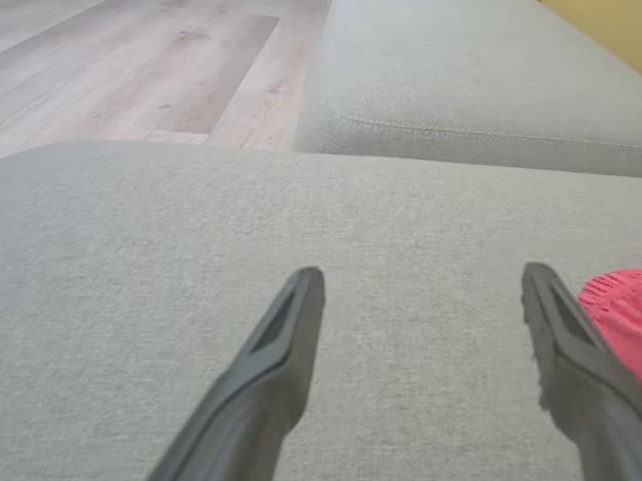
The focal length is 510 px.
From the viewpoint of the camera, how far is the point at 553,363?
78mm

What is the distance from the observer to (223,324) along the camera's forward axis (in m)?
0.253

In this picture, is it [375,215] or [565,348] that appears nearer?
[565,348]

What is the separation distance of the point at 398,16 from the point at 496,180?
57.4 cm

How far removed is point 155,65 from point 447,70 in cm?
124.7

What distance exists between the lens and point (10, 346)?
0.819 ft

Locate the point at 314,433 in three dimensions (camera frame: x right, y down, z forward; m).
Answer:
(-0.002, 0.076, 0.203)

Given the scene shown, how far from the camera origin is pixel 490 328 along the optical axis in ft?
0.795

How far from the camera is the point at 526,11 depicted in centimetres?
104.2

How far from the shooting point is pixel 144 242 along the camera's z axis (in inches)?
12.21

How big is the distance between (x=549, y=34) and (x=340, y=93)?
49.7 centimetres

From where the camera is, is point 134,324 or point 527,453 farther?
point 134,324

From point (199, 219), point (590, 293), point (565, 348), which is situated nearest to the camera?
point (565, 348)

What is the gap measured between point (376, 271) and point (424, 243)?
41 millimetres

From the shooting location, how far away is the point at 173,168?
39.6 centimetres

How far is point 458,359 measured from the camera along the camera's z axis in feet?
0.746

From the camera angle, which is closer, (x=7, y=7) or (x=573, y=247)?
(x=573, y=247)

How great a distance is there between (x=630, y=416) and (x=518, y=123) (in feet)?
1.848

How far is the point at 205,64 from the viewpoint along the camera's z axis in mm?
1684

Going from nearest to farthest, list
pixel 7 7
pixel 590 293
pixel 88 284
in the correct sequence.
pixel 590 293
pixel 88 284
pixel 7 7

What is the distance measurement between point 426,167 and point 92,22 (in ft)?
6.415

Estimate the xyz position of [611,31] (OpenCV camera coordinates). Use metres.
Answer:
(0.606, -0.444, 0.959)

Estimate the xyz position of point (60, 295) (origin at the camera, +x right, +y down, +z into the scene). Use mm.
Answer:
(-127, 27, 276)
